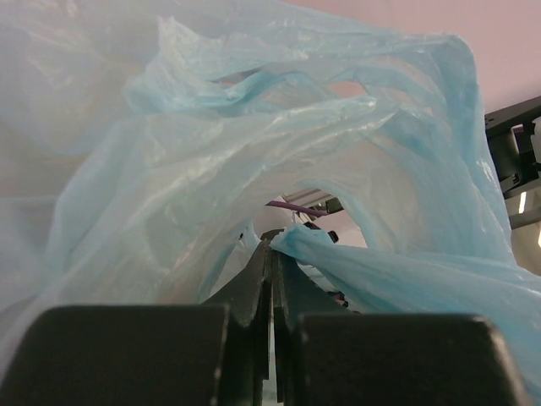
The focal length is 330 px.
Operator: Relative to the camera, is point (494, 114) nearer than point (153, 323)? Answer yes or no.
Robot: No.
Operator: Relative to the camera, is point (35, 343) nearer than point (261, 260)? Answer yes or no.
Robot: Yes.
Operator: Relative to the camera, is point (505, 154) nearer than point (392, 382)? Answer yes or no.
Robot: No.
